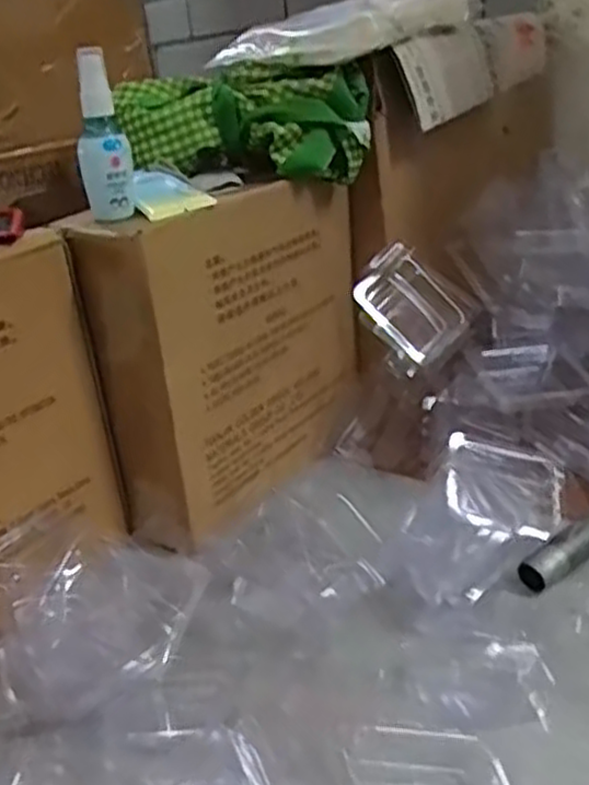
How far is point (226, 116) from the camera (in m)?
0.66
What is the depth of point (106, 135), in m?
0.57
